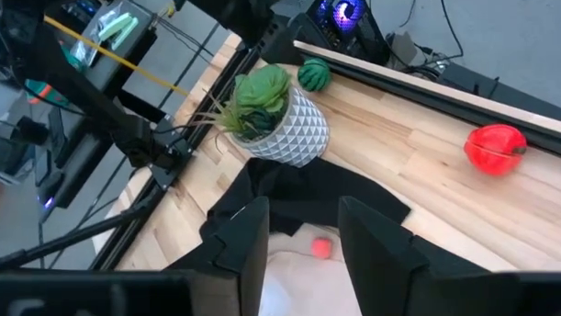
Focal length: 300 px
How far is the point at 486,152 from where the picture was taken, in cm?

34.4 cm

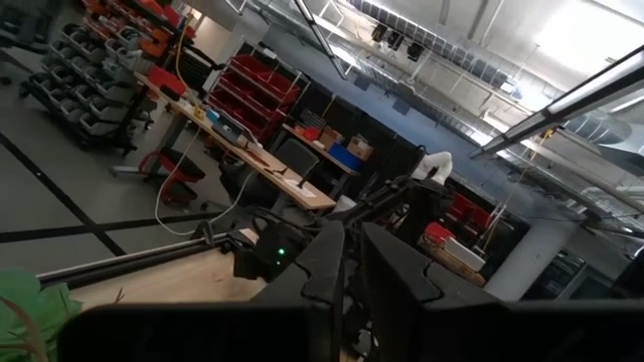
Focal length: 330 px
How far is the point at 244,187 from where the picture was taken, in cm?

287.7 cm

